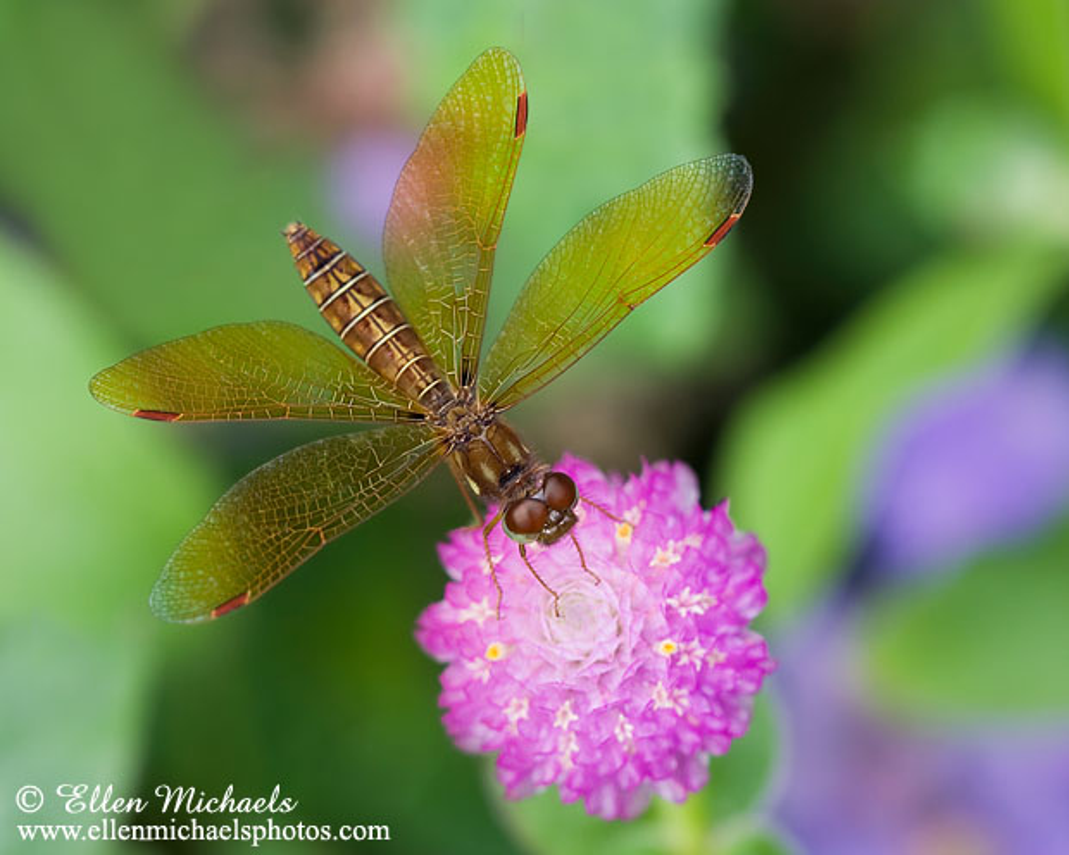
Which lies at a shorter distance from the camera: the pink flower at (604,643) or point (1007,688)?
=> the pink flower at (604,643)
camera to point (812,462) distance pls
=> approx. 155 millimeters
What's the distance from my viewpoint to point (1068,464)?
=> approx. 152 millimeters
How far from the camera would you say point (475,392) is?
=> approx. 125 millimeters
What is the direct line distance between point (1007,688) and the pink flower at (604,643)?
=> approx. 54 millimeters
